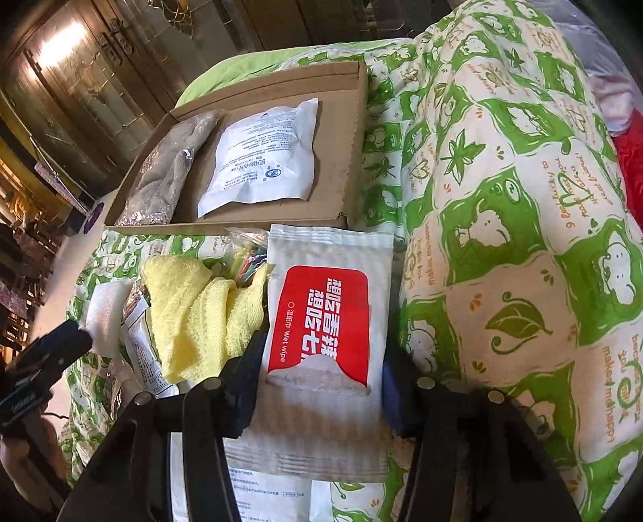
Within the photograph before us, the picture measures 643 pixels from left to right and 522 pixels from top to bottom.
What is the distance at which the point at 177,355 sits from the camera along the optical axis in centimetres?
11.5

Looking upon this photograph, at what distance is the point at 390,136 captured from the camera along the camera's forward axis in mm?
199

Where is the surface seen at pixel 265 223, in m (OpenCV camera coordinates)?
(-0.033, -0.030, 0.149)

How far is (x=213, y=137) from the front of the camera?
9.89 inches

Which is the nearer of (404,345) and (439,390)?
(439,390)

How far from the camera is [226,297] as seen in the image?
0.436 ft

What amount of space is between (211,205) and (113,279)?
157mm

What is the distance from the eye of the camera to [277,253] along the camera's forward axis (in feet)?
0.414

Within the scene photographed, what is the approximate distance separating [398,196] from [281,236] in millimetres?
100

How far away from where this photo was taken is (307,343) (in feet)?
0.315

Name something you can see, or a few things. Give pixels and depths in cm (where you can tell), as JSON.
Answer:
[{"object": "white pouch", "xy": [261, 160], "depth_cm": 18.9}, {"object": "grey foil bag", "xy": [164, 176], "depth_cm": 22.2}, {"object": "red-and-white wet wipe pack", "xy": [328, 321], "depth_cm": 10.2}, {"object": "yellow towel", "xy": [193, 317], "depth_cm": 12.7}, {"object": "cardboard box", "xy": [349, 160]}]

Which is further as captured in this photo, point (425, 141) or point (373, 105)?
point (373, 105)

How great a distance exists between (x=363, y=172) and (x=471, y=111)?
0.383 feet

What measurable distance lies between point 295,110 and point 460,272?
22.3 centimetres

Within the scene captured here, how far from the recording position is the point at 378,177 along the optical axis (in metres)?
0.188

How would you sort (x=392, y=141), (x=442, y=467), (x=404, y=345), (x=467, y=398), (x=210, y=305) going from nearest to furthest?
1. (x=442, y=467)
2. (x=467, y=398)
3. (x=404, y=345)
4. (x=210, y=305)
5. (x=392, y=141)

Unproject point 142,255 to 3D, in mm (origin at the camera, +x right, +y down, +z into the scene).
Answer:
(-191, -18, 219)

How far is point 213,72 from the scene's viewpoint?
0.973ft
